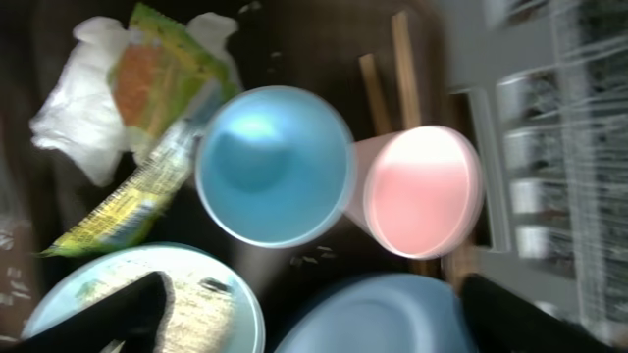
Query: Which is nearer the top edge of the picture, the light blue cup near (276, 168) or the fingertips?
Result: the light blue cup near (276, 168)
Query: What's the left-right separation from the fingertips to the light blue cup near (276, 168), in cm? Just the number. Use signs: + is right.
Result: -2.7
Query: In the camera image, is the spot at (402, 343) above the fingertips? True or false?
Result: false
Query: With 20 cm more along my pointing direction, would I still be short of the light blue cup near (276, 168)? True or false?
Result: false
